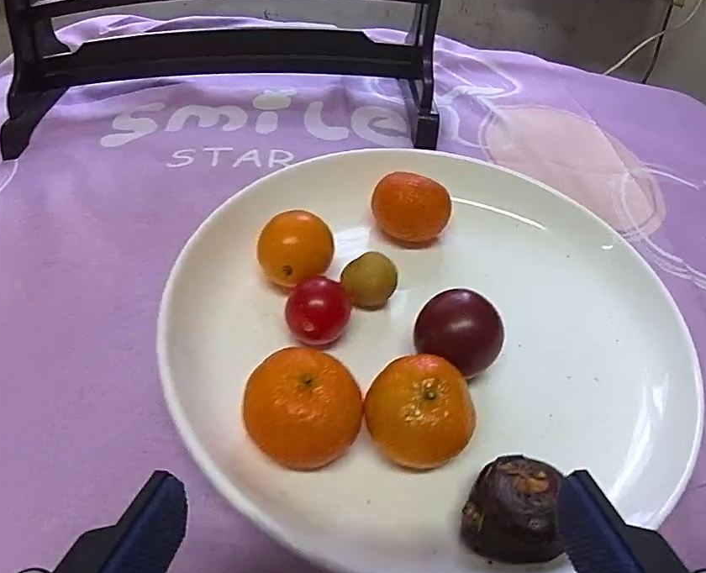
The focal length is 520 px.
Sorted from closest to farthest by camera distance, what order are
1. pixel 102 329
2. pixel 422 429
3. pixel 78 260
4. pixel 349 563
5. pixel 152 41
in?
pixel 349 563 < pixel 422 429 < pixel 102 329 < pixel 78 260 < pixel 152 41

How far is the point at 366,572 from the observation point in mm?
140

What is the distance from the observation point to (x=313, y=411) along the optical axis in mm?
174

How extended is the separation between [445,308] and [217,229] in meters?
0.118

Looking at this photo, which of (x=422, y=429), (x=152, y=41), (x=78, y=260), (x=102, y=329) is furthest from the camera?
(x=152, y=41)

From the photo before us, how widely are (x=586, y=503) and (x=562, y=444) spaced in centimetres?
12.8

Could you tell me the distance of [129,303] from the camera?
247mm

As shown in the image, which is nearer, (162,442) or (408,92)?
(162,442)

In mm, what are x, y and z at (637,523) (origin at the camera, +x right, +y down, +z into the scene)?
(108, 87, 158)

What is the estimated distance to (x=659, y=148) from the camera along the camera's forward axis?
41.9cm

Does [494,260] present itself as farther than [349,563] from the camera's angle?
Yes

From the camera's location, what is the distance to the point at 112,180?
0.313 metres

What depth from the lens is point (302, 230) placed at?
0.793 feet

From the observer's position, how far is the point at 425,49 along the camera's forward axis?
0.378 m

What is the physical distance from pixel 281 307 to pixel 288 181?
76 millimetres

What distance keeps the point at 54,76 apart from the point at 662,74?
3.862 feet

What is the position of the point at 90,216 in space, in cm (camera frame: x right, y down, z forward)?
(-16.1, -4.6, 28.9)

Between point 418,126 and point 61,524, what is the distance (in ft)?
1.127

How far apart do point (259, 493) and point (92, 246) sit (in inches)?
7.31

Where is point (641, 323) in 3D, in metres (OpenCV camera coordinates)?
(0.156, 0.017, 0.249)

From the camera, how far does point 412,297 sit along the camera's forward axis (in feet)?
0.866

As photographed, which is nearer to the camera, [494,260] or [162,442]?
[162,442]

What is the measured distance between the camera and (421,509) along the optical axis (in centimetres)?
18.4
